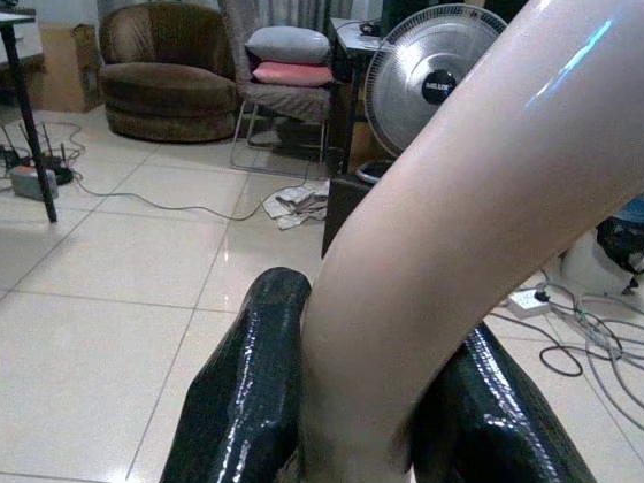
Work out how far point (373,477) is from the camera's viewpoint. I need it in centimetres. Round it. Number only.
7

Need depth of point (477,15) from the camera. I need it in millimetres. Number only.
1168

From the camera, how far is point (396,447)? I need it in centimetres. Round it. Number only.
7

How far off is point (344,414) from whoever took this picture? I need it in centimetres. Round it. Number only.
7

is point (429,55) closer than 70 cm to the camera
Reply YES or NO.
NO

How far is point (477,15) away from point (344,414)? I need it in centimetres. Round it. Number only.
131

